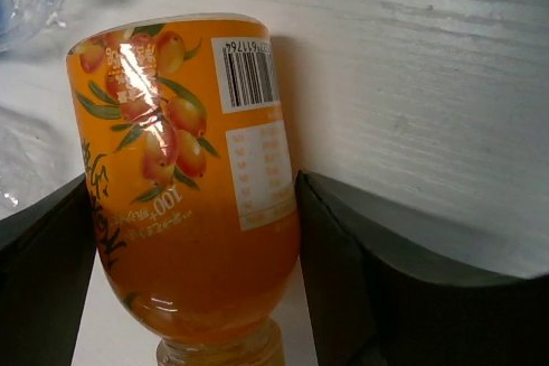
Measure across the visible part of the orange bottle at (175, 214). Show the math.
True size ≈ 5.5 cm
Endpoints: (95, 228), (293, 195)
Size in the image = √((293 - 95)² + (228 - 195)²) = 201 px
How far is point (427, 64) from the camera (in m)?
0.125
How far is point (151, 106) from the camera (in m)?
0.106
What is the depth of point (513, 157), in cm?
11.5
